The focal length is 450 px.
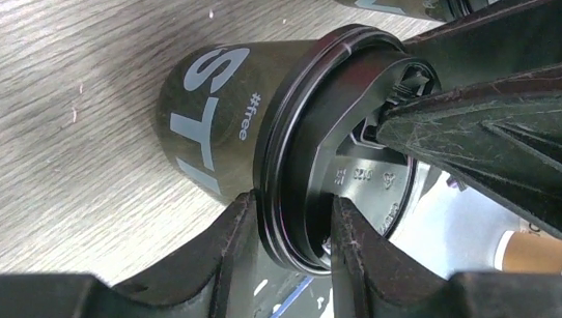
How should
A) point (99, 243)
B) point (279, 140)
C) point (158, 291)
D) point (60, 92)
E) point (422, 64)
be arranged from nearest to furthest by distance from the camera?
point (158, 291) → point (279, 140) → point (422, 64) → point (60, 92) → point (99, 243)

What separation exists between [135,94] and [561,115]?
16.2 centimetres

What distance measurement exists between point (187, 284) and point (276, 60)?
0.09 metres

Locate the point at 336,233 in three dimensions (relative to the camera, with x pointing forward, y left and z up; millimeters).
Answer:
(116, -14, -19)

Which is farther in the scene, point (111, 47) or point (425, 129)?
point (111, 47)

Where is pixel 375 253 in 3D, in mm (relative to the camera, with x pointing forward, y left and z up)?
(93, -20, -20)

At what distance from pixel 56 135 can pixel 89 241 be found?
49mm

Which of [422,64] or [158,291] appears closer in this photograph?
[158,291]

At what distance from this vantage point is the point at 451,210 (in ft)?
1.60

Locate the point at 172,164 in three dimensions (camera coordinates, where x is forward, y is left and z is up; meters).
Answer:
(0.208, 0.050, -0.002)

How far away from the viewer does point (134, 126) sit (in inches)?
7.80

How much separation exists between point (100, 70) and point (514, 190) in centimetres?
16.5

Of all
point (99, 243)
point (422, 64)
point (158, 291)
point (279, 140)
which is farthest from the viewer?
point (99, 243)

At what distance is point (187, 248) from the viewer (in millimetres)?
98

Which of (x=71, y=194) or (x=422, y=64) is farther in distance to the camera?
(x=71, y=194)

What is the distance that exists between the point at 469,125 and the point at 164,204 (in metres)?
0.14

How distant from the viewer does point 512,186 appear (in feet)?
0.51

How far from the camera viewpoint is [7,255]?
17.4 cm

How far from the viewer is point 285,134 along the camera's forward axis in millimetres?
130

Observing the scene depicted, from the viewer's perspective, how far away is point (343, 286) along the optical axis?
0.305 ft

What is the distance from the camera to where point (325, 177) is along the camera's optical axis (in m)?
0.14

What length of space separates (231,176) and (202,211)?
0.09 meters

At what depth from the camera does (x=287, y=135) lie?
13.1 centimetres
